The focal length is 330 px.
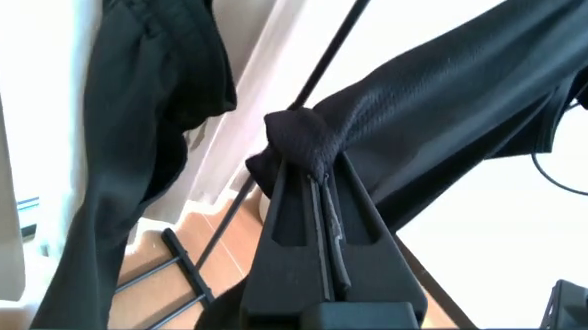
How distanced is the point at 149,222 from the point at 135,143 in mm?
1139

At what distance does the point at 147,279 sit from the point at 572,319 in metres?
1.094

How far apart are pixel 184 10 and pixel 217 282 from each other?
1.130 m

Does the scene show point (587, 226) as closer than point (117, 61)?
No

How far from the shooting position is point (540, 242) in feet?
4.082

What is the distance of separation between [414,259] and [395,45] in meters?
1.047

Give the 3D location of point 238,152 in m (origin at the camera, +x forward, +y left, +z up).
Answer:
(1.146, 0.196, 0.045)

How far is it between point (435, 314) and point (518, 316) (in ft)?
1.102

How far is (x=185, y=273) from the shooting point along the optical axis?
1143 mm

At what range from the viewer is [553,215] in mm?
1197

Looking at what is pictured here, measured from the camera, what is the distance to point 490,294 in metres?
1.423

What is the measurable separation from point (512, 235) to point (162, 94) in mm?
1496

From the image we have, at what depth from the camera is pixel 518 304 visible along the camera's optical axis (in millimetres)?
1362

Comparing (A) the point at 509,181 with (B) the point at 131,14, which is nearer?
(B) the point at 131,14

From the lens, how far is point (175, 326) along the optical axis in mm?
1021

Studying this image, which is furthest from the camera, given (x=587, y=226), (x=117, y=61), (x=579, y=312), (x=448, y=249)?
(x=448, y=249)

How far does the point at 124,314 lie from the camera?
3.202ft

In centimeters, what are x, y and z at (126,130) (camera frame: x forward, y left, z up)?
(18.3, 9.6, 2.0)

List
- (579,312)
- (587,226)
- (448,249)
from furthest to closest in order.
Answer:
(448,249), (587,226), (579,312)

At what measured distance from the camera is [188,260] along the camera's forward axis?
3.794 ft

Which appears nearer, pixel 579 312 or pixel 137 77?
pixel 137 77

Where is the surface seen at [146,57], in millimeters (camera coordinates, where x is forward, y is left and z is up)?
(184, 85, 62)

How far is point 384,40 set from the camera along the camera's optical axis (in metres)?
1.109
